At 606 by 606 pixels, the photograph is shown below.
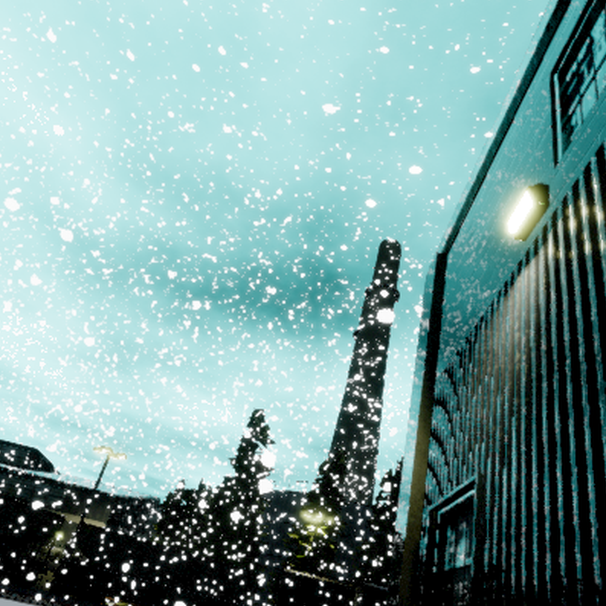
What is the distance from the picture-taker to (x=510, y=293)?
16.2 ft

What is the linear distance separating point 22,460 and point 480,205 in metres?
47.2

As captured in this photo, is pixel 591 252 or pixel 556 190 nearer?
pixel 591 252

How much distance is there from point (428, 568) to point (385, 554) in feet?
129

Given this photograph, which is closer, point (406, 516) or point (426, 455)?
point (406, 516)

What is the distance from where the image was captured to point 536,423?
361cm

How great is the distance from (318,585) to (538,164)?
3397 centimetres

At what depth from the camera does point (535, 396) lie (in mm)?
3764

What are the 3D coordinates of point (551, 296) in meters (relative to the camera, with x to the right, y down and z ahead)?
(1.99, -0.02, 3.95)

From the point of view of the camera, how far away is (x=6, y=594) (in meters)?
22.0

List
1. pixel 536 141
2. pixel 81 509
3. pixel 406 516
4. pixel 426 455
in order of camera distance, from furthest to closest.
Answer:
pixel 81 509 > pixel 426 455 > pixel 406 516 > pixel 536 141

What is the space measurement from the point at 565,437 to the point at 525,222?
2287 mm

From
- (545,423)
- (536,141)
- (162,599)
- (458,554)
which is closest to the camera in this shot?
(545,423)

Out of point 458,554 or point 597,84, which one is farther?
point 458,554

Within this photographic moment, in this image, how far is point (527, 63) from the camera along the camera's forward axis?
599cm

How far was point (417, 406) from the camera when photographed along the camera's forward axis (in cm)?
710

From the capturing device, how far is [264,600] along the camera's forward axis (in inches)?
1648

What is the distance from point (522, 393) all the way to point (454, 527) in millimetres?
2159

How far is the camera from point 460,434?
17.7ft

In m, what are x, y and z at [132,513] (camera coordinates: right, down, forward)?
(-15.44, 19.19, 42.18)

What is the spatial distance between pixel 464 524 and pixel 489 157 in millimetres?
4851

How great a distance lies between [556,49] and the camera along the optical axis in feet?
17.9

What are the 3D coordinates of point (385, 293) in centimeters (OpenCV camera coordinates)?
(173, -13, 1034)
